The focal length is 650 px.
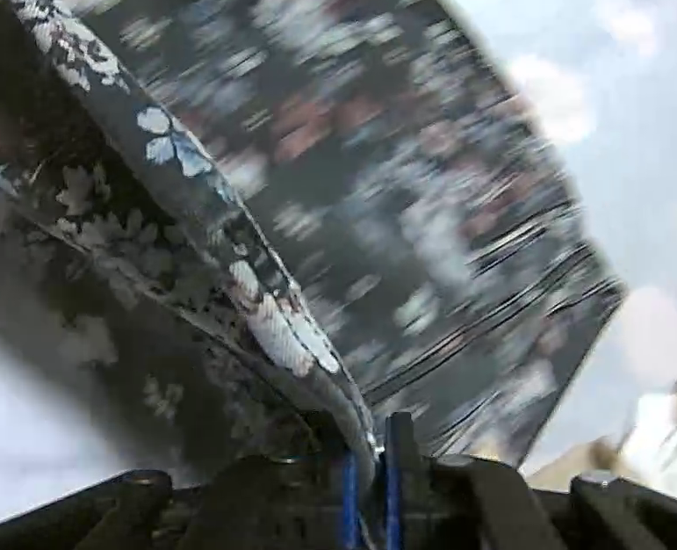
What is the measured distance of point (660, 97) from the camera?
491 millimetres

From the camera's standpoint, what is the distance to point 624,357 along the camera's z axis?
398 mm

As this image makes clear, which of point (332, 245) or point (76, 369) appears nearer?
point (76, 369)

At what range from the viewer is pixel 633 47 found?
49.2 centimetres

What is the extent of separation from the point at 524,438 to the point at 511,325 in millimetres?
58

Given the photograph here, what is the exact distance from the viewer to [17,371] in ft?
0.809

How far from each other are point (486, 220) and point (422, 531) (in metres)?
0.265

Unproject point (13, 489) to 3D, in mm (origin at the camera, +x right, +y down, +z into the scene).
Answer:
(-132, 86, 235)

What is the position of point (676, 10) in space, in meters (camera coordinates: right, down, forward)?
(0.326, -0.259, 0.550)

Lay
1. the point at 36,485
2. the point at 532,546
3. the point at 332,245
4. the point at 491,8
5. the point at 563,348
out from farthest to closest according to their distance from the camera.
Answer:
the point at 491,8, the point at 563,348, the point at 332,245, the point at 36,485, the point at 532,546

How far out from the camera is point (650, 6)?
1.728 ft

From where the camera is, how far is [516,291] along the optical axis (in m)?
0.336

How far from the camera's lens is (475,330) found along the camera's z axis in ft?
1.039

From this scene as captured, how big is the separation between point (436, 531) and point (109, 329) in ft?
0.660

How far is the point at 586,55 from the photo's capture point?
0.459 m

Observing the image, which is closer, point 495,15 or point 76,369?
point 76,369

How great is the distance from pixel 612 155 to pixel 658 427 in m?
0.193
